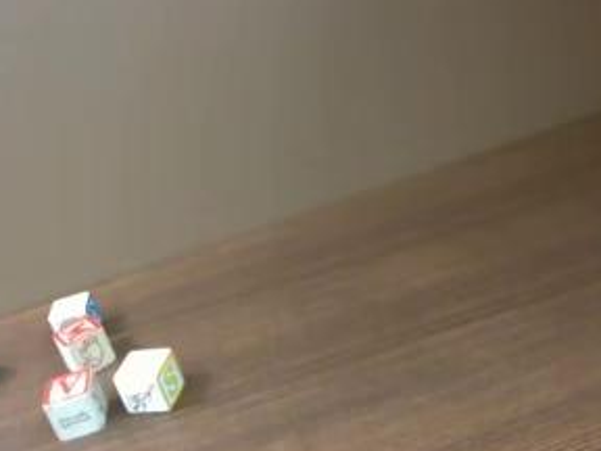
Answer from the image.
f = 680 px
Side to side, the width of the pale cube seen at (147, 378) is about 45 millimetres.
